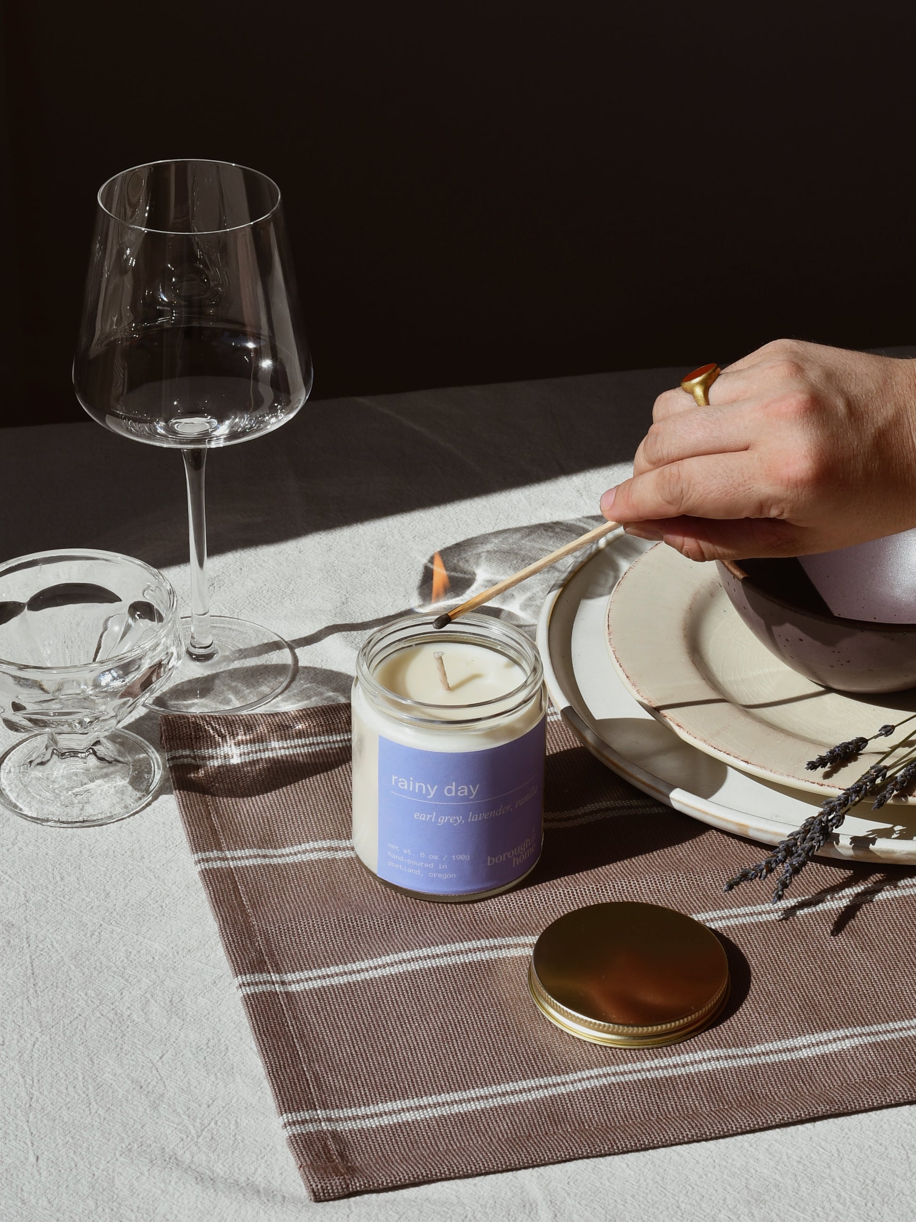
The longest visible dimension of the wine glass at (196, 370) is 0.23 meters.
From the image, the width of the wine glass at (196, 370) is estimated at 0.10 meters.
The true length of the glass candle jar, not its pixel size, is 0.10 meters.
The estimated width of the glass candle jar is 0.07 meters.
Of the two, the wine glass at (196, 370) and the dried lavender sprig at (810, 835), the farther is the wine glass.
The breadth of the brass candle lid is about 0.07 meters.
